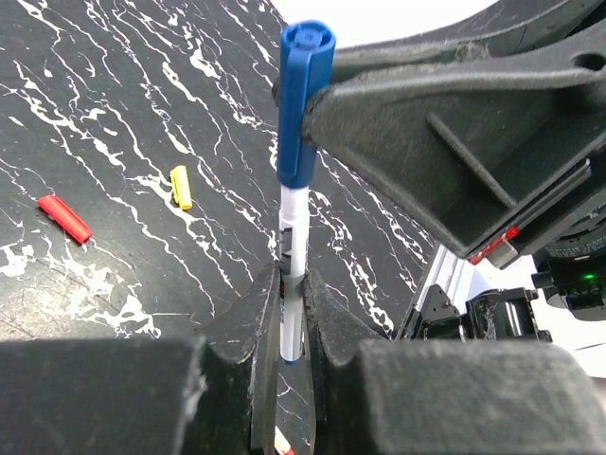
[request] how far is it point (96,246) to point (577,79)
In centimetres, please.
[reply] I'd say 30.3 cm.
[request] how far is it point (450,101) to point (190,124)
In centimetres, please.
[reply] I'd say 34.2 cm.
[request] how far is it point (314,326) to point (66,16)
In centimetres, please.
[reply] I'd say 41.2 cm.
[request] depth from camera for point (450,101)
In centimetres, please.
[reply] Looks like 9.9 cm.
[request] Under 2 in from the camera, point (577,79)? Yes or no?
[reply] No.
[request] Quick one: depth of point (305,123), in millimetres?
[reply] It's about 89 mm away.
